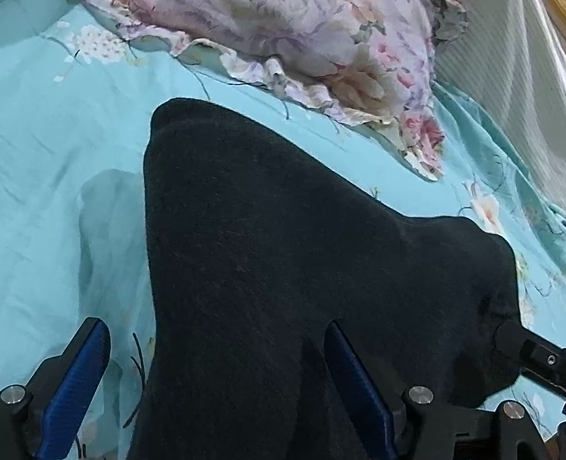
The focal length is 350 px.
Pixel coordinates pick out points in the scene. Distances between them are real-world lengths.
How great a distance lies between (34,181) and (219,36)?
23.5 centimetres

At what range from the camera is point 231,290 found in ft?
0.341

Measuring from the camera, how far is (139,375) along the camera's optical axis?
13.0 cm

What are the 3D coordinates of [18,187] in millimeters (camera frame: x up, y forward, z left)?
(21, 134, 126)

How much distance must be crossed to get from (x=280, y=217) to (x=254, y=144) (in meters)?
0.032

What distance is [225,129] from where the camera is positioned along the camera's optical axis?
0.135 meters

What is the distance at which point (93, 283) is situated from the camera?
137mm

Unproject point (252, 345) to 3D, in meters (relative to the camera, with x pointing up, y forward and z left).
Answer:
(-0.034, 0.099, 0.008)

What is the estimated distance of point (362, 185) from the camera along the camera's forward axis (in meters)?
0.311

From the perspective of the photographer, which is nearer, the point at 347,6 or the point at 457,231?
the point at 457,231

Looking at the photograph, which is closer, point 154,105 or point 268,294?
point 268,294

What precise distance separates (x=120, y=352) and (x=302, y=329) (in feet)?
0.252

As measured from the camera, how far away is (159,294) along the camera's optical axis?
10.1cm

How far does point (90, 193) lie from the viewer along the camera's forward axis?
15.8 cm

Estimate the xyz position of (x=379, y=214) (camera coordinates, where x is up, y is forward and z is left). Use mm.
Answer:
(8, 169, -48)

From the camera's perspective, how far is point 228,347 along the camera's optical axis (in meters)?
0.096

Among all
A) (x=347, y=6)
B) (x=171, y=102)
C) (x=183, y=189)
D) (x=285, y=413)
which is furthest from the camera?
(x=347, y=6)

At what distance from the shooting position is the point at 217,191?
120mm

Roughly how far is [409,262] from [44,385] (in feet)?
0.517

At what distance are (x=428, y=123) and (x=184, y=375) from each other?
0.468 m

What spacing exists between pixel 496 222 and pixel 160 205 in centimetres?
54.0

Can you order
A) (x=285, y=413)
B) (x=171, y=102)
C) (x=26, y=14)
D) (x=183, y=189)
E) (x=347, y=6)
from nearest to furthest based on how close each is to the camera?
(x=285, y=413), (x=183, y=189), (x=171, y=102), (x=26, y=14), (x=347, y=6)

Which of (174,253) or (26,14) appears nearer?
(174,253)
